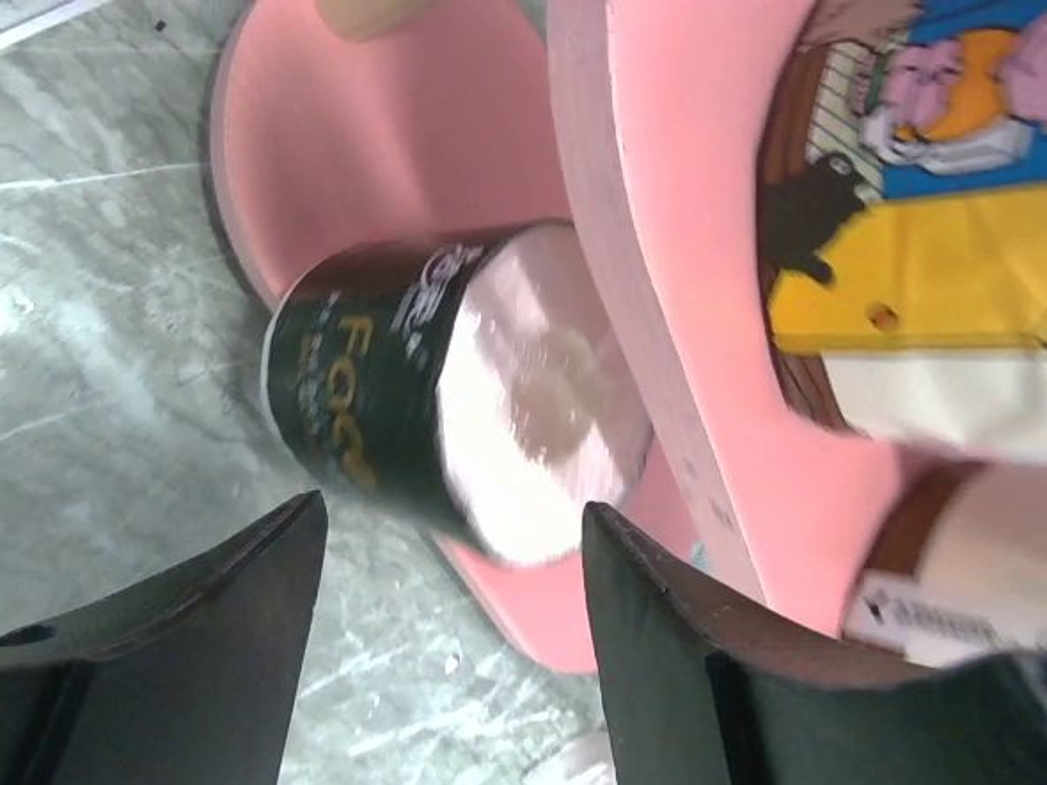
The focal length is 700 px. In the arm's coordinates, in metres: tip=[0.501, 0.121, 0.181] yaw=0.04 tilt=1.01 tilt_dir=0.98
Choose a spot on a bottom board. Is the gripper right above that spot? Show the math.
Bottom board: pixel (330, 125)
Going straight down, the gripper lands at: (182, 434)
Offset right in the picture ≈ 0.046 m
Offset up in the picture ≈ 0.116 m
Picture right, in the arm's axes = (cos(yaw), sin(yaw)) = (cos(0.04), sin(0.04)) = (0.999, 0.040)
Picture up, in the arm's axes = (-sin(yaw), cos(yaw)) = (-0.040, 0.999)
Move = offset right · picture right + offset up · picture up = 0.046 · (0.999, 0.040) + 0.116 · (-0.040, 0.999) = (0.041, 0.118) m
Goal = tip + move = (0.501, 0.121) + (0.041, 0.118) = (0.542, 0.239) m
Distance to move = √(0.041² + 0.118²) = 0.125 m
Lined up (within 0.02 m)? 0.125 ≥ 0.02, so no
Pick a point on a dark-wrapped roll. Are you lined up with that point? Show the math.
Dark-wrapped roll: pixel (446, 418)
Going straight down, the gripper lands at: (182, 434)
Offset right in the picture ≈ 0.020 m
Offset up in the picture ≈ 0.017 m
Picture right, in the arm's axes = (cos(yaw), sin(yaw)) = (cos(0.04), sin(0.04)) = (0.999, 0.040)
Picture up, in the arm's axes = (-sin(yaw), cos(yaw)) = (-0.040, 0.999)
Move = offset right · picture right + offset up · picture up = 0.020 · (0.999, 0.040) + 0.017 · (-0.040, 0.999) = (0.019, 0.018) m
Goal = tip + move = (0.501, 0.121) + (0.019, 0.018) = (0.520, 0.139) m
Distance to move = √(0.019² + 0.018²) = 0.026 m
Lined up (within 0.02 m)? 0.026 ≥ 0.02, so no
